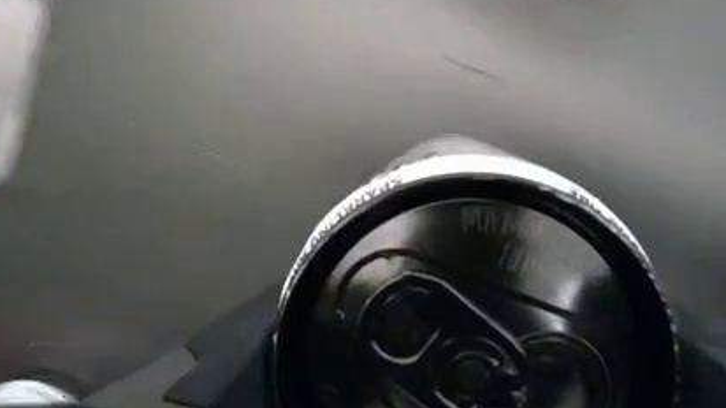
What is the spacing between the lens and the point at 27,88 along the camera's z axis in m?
0.262

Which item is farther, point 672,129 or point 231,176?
point 231,176

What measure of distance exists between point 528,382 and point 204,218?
0.204 meters

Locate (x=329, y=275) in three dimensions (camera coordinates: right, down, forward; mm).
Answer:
(-4, 10, 80)

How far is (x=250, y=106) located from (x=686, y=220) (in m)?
0.188

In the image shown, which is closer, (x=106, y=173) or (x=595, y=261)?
(x=595, y=261)

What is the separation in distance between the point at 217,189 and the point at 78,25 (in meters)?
0.093

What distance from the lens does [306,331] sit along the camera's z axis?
0.081m

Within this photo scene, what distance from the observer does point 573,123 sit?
0.225m

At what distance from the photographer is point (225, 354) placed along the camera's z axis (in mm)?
73

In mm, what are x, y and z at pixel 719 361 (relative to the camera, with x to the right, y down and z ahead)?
(45, 20, 68)

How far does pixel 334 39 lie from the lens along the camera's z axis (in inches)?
9.30

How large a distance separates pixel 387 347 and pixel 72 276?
238 mm

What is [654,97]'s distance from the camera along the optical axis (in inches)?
8.60

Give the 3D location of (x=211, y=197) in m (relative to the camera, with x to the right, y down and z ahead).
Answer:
(-0.066, -0.003, 0.256)

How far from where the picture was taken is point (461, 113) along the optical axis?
232 millimetres

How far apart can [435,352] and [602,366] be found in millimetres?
23

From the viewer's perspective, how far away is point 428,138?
0.236 meters

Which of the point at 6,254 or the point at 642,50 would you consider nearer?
the point at 642,50

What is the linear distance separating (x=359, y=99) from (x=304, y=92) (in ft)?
0.077

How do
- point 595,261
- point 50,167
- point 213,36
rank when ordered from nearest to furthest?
point 595,261 → point 213,36 → point 50,167

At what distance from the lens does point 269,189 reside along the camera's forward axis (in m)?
0.251

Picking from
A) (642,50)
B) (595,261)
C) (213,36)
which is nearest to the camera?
(595,261)
